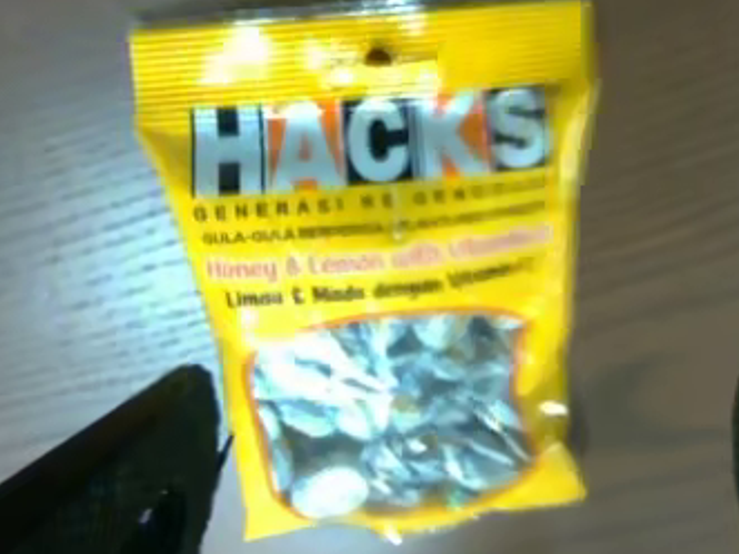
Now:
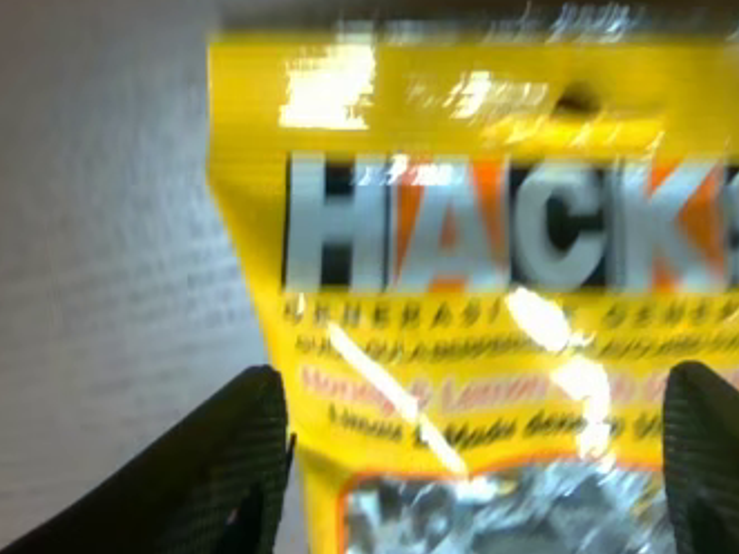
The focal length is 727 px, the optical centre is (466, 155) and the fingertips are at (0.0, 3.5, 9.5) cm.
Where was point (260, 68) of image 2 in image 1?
[164, 48]
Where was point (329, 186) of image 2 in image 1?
[221, 124]
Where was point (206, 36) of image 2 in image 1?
[127, 32]
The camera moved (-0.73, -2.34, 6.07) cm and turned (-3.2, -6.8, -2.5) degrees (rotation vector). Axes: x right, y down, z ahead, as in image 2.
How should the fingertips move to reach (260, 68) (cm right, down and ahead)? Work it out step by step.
Match in image 1: (164, 48)
Lens distortion: small
With the camera's turn undone = (164, 48) rotated by (3.2, 6.8, 2.5) degrees = (264, 0)
Disparity in y = 0 - 68 = -68 px
Pixels from centre = 0 - 155 = -155 px
Depth = (focal length * move down - pixels from centre * move ahead) / disparity = (727 * (-2.34) - (-155) * 6.07) / (-68) = (-1701.18 - (-940.85)) / (-68) = -760.33 / (-68) = 11.2 cm
Right of the camera = (x - centre x) * depth / focal length = (260 - 466) * 11.2 / 727 = -3.2 cm
Down from the camera = (y - centre y) * depth / focal length = (68 - 155) * 11.2 / 727 = -1.3 cm
Offset = (right, down, depth) - fingertips = (-3.2, -1.3, 11.2) - (0.0, 3.5, 9.5) = (-3.2, -4.8, 1.7) cm
Would the fingertips close on that exact spot? no
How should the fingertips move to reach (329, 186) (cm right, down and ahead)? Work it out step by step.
Match in image 1: (221, 124)
Lens distortion: small
With the camera's turn undone = (221, 124) rotated by (3.2, 6.8, 2.5) degrees = (315, 76)
Disparity in y = 76 - 186 = -110 px
Pixels from centre = 76 - 155 = -79 px
Depth = (focal length * move down - pixels from centre * move ahead) / disparity = (727 * (-2.34) - (-79) * 6.07) / (-110) = (-1701.18 - (-479.53)) / (-110) = -1221.65 / (-110) = 11.1 cm
Right of the camera = (x - centre x) * depth / focal length = (329 - 466) * 11.1 / 727 = -2.1 cm
Down from the camera = (y - centre y) * depth / focal length = (186 - 155) * 11.1 / 727 = 0.5 cm
Offset = (right, down, depth) - fingertips = (-2.1, 0.5, 11.1) - (0.0, 3.5, 9.5) = (-2.1, -3.0, 1.6) cm
Would the fingertips close on that exact spot? no
